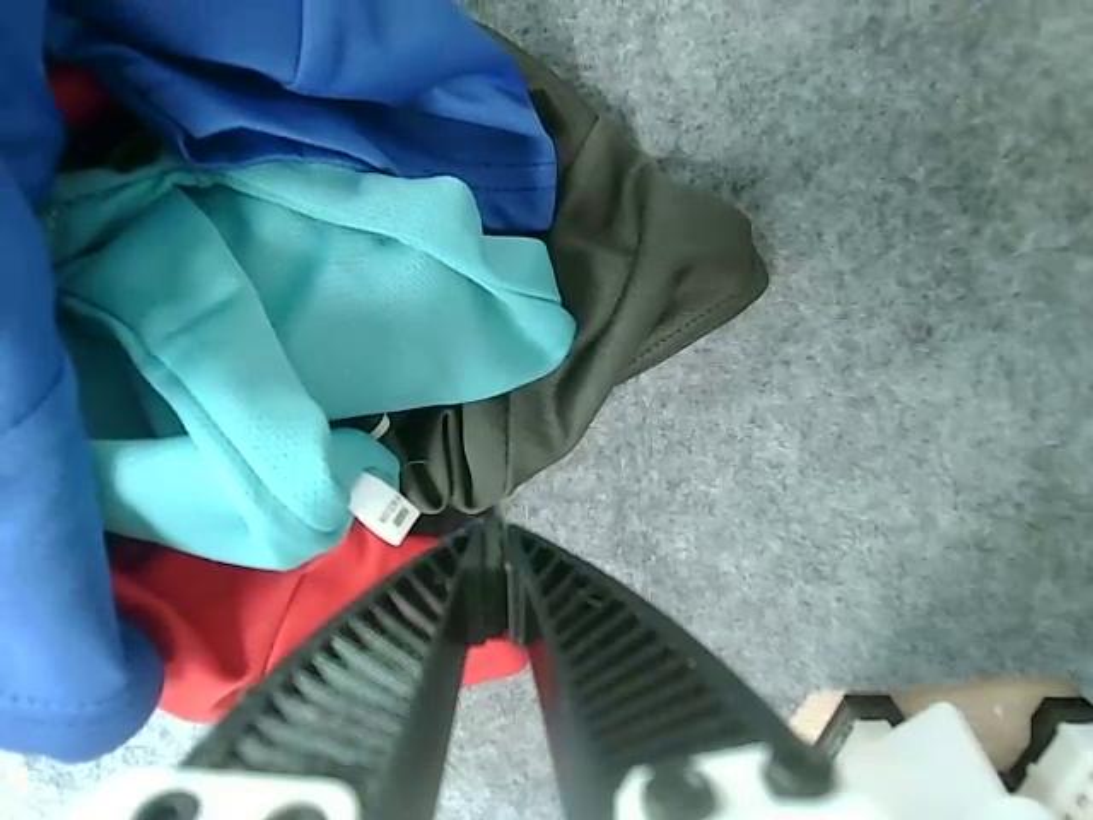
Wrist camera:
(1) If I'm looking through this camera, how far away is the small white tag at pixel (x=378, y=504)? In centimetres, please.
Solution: Roughly 16.4 centimetres from the viewpoint.
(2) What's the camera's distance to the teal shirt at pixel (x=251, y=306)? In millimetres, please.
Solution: The camera is 146 millimetres from the teal shirt at pixel (x=251, y=306).
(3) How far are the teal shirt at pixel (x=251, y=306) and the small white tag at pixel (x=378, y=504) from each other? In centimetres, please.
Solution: Close to 4.8 centimetres.
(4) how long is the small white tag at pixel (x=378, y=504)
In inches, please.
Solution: It's about 0.6 inches long.
